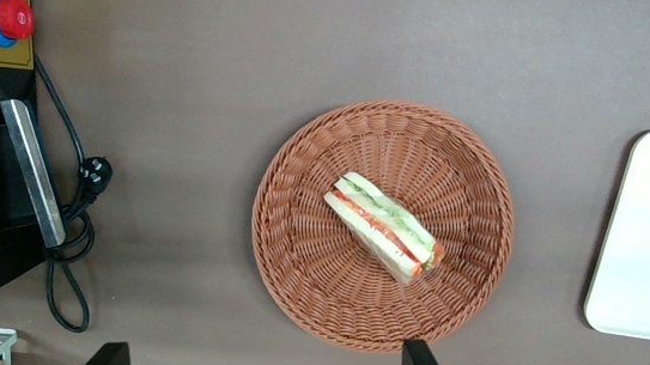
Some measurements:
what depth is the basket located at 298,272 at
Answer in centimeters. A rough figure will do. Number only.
57

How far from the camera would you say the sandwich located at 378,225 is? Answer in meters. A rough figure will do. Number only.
0.50

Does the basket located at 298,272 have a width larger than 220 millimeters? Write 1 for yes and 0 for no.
1

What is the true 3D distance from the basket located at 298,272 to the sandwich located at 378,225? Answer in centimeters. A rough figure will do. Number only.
13

